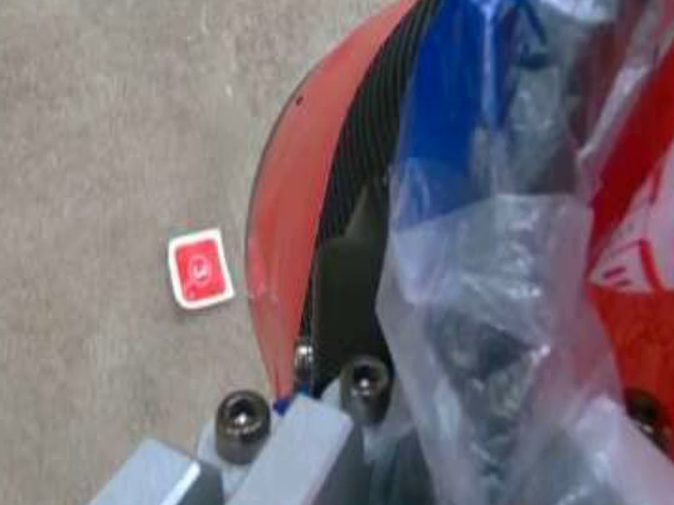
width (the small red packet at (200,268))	0.049 m
